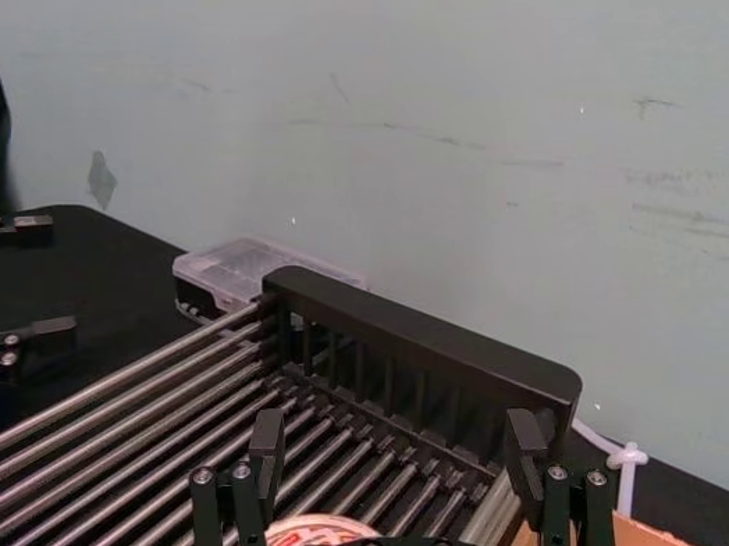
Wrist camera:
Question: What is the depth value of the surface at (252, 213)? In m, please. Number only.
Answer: 0.544

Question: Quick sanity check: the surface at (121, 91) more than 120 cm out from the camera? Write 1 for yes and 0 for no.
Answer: 0

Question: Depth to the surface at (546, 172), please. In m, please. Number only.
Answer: 0.347

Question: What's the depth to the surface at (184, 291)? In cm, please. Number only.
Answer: 48.1

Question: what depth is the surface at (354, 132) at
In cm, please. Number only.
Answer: 43.3

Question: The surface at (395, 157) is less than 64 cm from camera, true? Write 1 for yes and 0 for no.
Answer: 1

